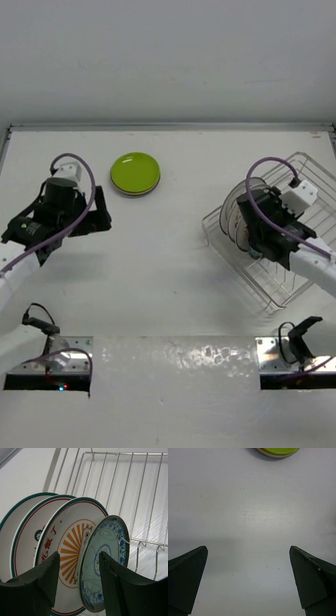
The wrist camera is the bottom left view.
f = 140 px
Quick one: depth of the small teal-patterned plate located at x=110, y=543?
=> Roughly 23.2 cm from the viewpoint.
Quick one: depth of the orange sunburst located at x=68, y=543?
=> Roughly 19.2 cm from the viewpoint.
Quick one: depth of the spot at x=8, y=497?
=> Roughly 40.1 cm from the viewpoint.
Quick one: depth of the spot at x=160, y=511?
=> Roughly 28.5 cm from the viewpoint.
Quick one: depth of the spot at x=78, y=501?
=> Roughly 18.3 cm from the viewpoint.
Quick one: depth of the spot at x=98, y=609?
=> Roughly 19.4 cm from the viewpoint.
